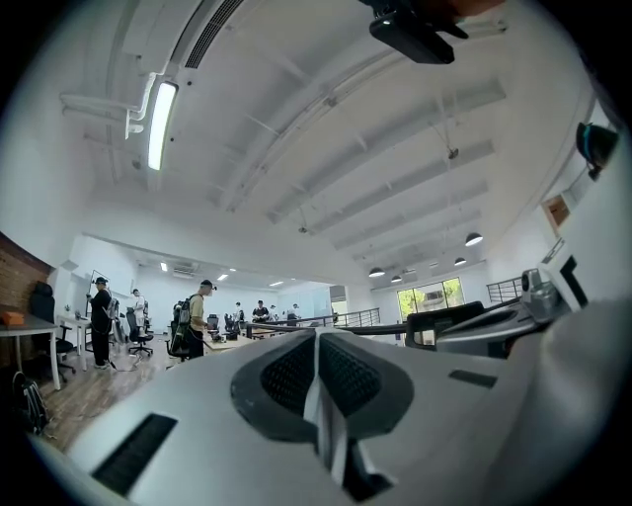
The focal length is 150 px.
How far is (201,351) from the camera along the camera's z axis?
178.8cm

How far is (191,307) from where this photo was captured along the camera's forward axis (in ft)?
6.055
